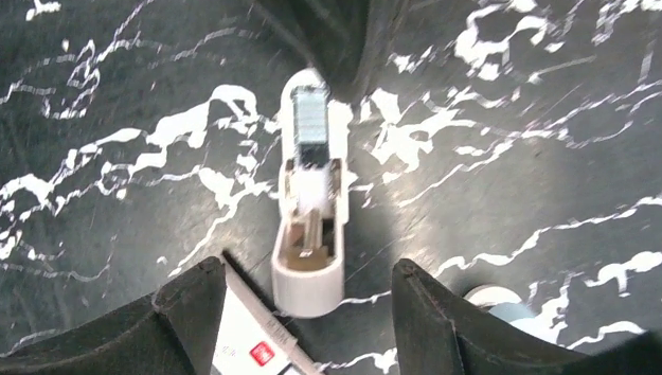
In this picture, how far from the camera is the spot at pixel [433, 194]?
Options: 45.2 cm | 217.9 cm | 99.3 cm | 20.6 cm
20.6 cm
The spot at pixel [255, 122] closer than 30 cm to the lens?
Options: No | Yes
Yes
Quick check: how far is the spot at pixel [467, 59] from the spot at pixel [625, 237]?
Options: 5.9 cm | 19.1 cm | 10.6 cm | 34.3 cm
10.6 cm
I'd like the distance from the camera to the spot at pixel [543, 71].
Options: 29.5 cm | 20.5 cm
20.5 cm
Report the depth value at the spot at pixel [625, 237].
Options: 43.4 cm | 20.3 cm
20.3 cm
